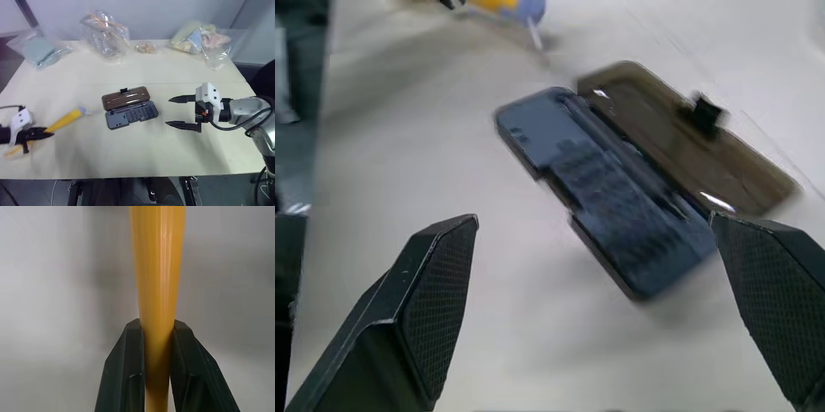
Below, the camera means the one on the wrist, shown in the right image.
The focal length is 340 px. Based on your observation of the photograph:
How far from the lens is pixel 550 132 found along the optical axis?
11.59 inches

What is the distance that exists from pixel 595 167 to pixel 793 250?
20.7 cm

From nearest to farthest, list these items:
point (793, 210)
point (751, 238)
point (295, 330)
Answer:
point (751, 238) → point (295, 330) → point (793, 210)

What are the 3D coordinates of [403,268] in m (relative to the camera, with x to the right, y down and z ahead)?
(-0.028, 0.013, 0.066)

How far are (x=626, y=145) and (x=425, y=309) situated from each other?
0.817ft

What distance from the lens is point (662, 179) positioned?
0.27 m

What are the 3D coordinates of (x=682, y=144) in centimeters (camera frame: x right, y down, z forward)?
(11.8, -5.3, 29.2)

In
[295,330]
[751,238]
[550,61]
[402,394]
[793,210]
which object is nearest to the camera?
[402,394]

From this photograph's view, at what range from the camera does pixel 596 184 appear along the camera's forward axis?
26.3 cm

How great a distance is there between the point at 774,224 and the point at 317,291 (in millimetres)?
251

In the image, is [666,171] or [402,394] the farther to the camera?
[666,171]

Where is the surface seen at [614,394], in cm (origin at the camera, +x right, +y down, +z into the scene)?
(3.8, 10.3, 18.3)

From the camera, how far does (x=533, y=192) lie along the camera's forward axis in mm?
268

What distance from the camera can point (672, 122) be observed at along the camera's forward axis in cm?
30.7

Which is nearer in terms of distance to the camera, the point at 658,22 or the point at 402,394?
the point at 402,394

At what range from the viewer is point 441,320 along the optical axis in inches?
2.90

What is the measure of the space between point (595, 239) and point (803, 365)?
0.17 metres

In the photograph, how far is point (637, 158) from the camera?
0.28 m

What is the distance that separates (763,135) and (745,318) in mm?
307

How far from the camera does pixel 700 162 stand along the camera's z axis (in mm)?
281

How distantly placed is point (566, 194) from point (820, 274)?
20.1 centimetres

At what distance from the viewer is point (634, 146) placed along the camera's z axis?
287 mm
